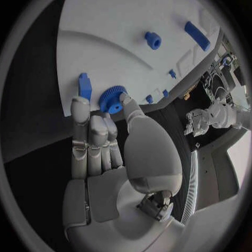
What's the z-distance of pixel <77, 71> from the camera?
That's 60 millimetres.
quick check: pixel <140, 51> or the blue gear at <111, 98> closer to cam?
That's pixel <140, 51>.
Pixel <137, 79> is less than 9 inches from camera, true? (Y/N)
Y
